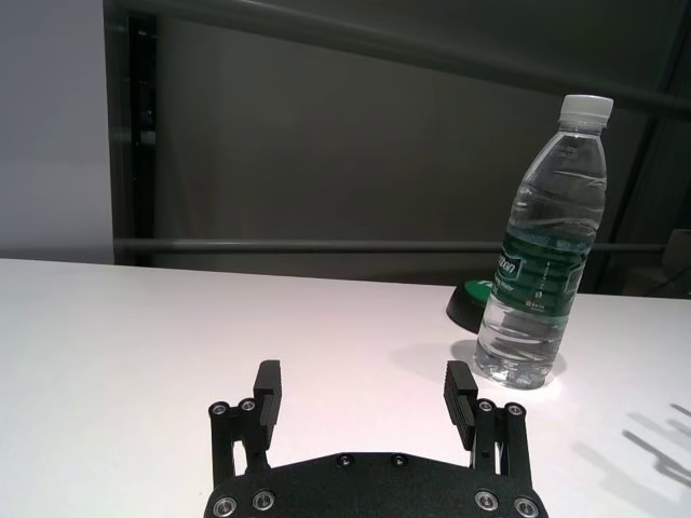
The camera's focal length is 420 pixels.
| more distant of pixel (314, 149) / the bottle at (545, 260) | pixel (314, 149) |
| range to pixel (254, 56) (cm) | 76.1 |
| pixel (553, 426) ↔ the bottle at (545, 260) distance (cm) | 11.5 |
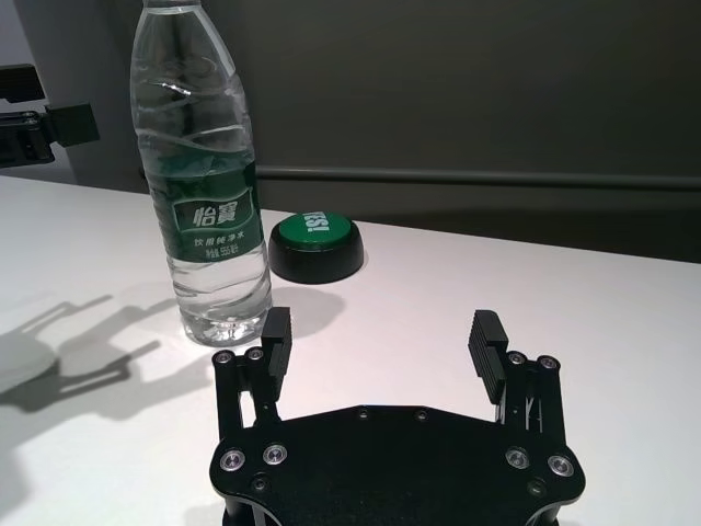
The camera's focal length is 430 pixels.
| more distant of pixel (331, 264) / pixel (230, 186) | pixel (331, 264) |
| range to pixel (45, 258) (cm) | 39.1 |
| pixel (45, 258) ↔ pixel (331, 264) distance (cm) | 26.7 |
